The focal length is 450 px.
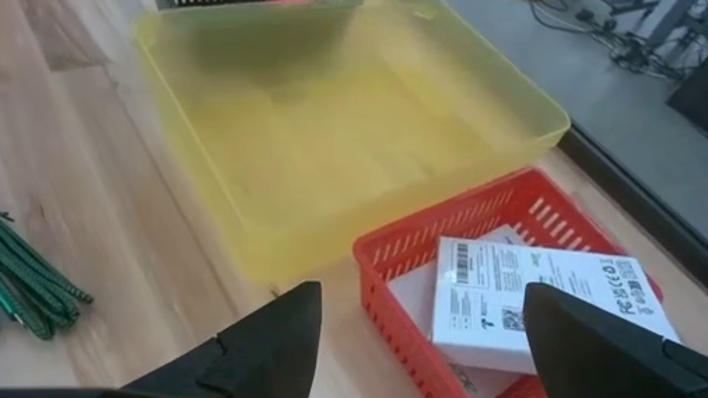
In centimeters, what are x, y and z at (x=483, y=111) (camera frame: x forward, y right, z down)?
(39.4, 11.3, -7.6)

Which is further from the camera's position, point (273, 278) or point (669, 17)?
point (669, 17)

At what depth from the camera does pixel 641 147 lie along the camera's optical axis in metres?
2.062

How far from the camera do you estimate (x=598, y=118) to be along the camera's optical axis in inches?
84.60

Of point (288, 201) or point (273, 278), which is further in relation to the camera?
point (288, 201)

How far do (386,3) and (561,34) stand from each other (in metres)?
2.675

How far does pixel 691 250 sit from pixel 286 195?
0.323 m

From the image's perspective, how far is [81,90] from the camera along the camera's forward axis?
0.335 metres

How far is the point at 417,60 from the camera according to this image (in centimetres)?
43.3

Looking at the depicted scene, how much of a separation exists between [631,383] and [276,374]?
0.182 feet

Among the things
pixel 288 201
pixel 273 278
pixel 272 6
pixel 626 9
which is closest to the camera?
pixel 273 278

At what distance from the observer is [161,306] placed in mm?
246

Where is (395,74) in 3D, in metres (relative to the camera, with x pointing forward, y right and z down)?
(0.430, 0.039, -0.116)

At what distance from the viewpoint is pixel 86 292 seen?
0.796 feet

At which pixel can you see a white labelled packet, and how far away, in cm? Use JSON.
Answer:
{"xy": [486, 297], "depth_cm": 22.6}

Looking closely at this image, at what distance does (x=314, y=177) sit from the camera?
1.077 feet

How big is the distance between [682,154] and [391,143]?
233.2 centimetres

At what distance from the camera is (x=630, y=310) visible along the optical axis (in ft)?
0.709
